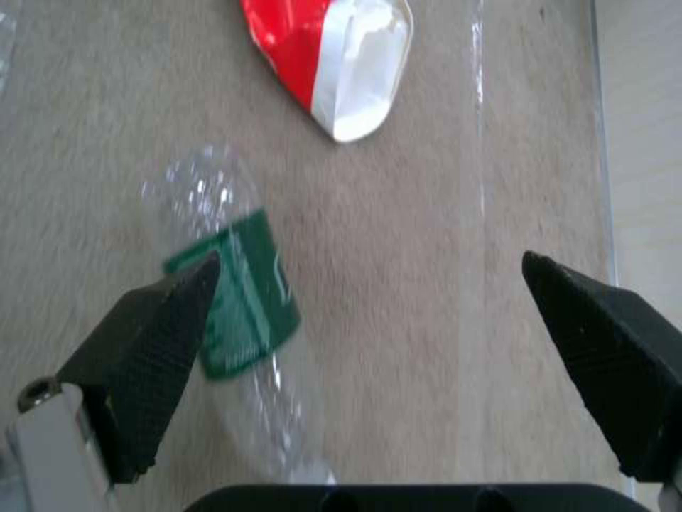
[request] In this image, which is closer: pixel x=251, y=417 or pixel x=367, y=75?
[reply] Pixel x=251, y=417.
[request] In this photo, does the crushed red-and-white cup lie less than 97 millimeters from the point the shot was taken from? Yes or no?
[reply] No.
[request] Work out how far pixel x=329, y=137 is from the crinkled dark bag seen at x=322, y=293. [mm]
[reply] Not in frame.
